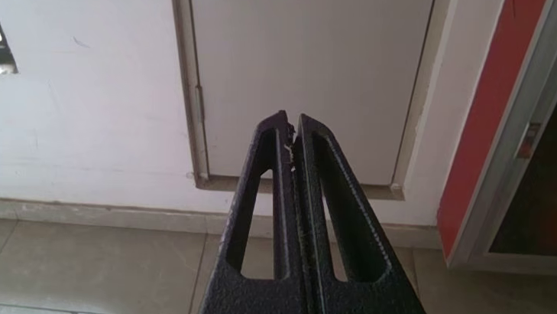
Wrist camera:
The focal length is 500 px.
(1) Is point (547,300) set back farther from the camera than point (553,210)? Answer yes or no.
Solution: yes
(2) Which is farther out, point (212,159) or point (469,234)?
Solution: point (212,159)
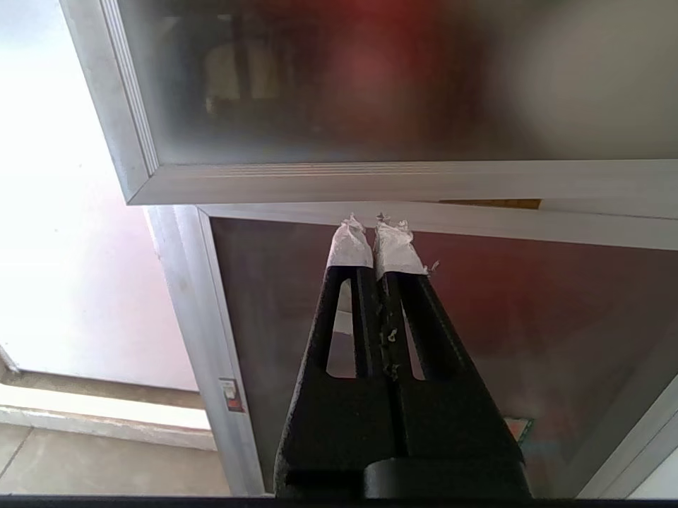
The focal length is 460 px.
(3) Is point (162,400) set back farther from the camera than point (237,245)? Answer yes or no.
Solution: yes
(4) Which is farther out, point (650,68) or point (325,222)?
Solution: point (325,222)
